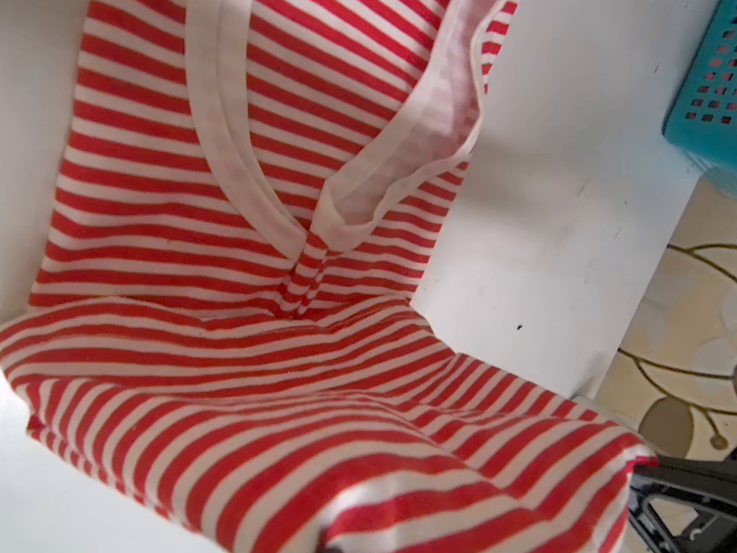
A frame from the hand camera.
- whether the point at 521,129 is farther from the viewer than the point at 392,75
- yes
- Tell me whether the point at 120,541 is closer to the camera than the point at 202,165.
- no
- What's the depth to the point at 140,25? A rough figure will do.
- Looks like 6 in.
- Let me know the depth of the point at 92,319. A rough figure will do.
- 7 in or so.
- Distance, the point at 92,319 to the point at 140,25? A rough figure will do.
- About 4 in apart.
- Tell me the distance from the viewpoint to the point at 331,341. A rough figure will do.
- The camera is 9 in from the point at 331,341.
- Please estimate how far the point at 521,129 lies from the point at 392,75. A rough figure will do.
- Approximately 5 in.
